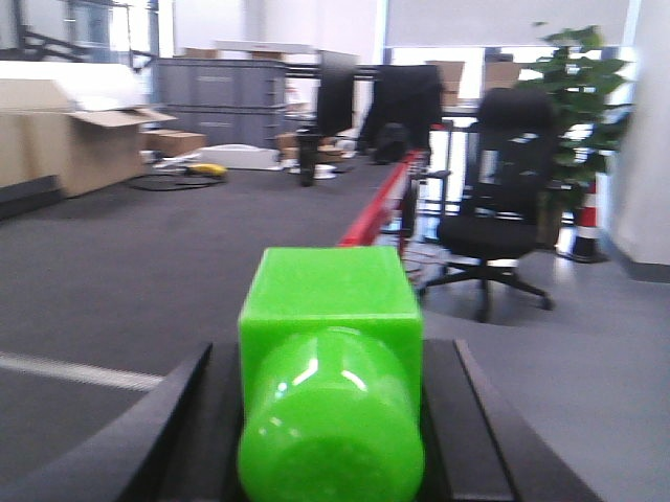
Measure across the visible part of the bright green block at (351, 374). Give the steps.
Real size ≈ 3.1 cm
Endpoints: (243, 374), (420, 374)
Apparent size = 420 - 243 = 177 px
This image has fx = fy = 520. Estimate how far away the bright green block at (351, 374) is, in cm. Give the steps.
Depth = focal length · real size / apparent size = 520 · 3.1 / 177 = 9.1 cm
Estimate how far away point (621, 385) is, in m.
2.521
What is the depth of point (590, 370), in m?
2.645
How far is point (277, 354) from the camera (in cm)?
8.5
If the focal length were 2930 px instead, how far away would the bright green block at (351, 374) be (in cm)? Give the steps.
Depth = focal length · real size / apparent size = 2930 · 3.1 / 177 = 51.3 cm
